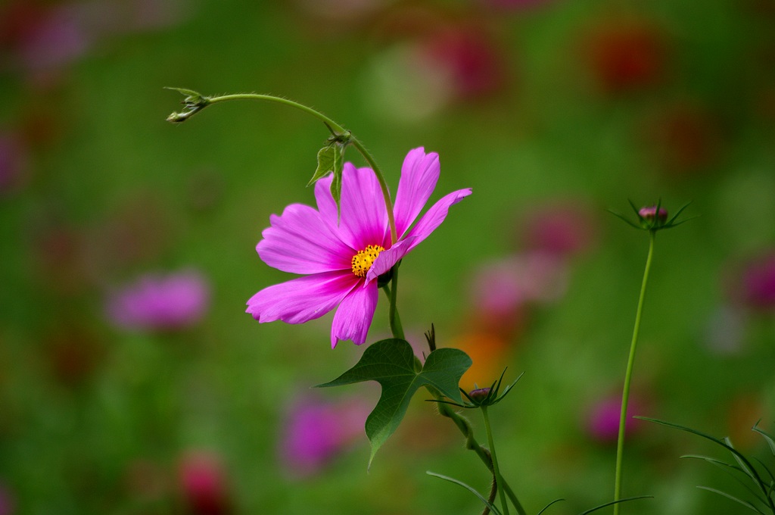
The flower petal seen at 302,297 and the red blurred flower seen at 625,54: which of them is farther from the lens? The red blurred flower
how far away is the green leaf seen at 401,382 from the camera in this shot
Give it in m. 0.317 m
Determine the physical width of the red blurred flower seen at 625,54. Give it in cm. 5.9 cm
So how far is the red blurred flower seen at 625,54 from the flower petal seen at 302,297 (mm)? 590 mm
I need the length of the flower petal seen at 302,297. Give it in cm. 3.3 cm
